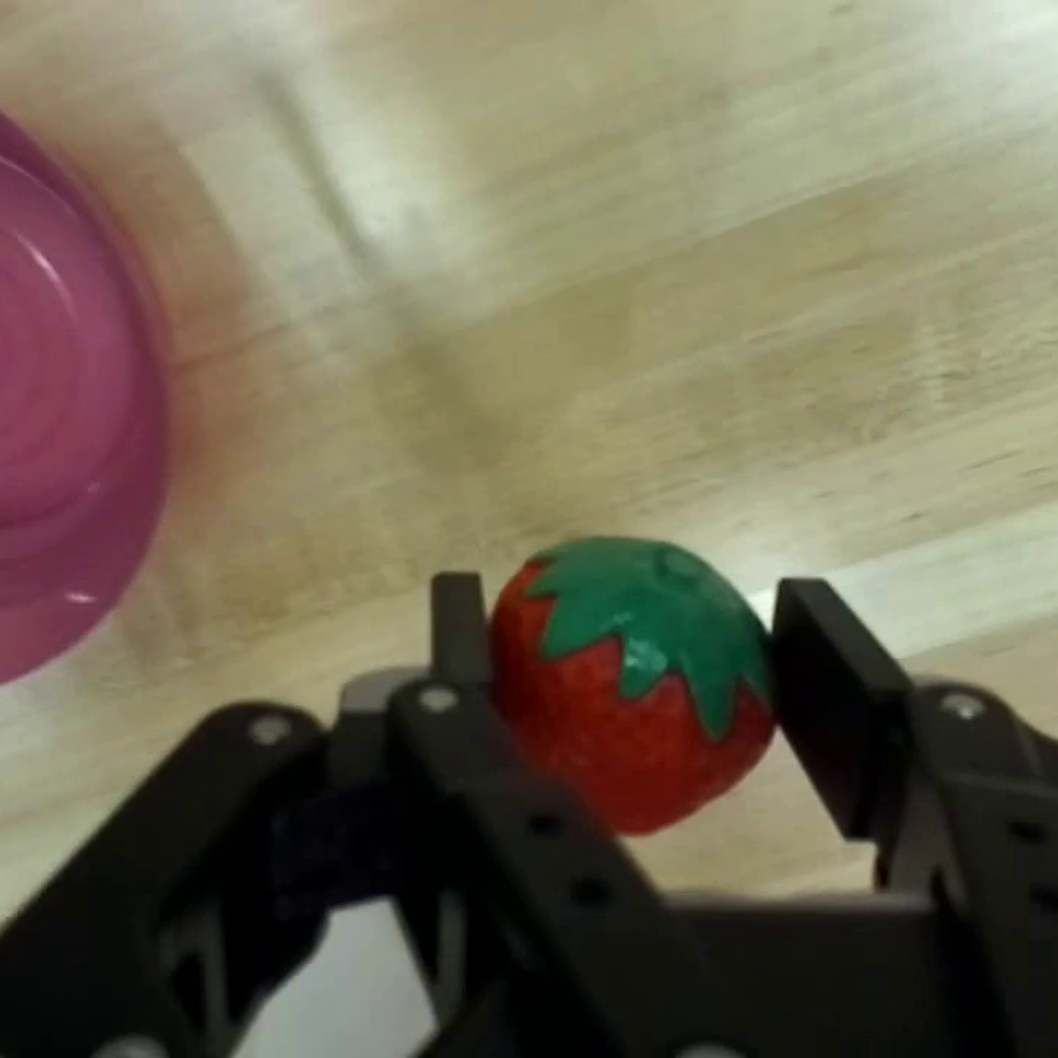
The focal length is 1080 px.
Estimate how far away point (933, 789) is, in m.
0.103
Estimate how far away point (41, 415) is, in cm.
23.1
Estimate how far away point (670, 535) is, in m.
0.237
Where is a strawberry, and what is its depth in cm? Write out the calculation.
Pixel: (634, 685)
Edges: (524, 566), (738, 780)
Span in pixels = sqrt((738 - 524)^2 + (780 - 566)^2) = 303 px
True span: about 4.3 cm
Depth = focal length * true span / span in pixels = 1080 * 4.3 / 303 = 15.3 cm
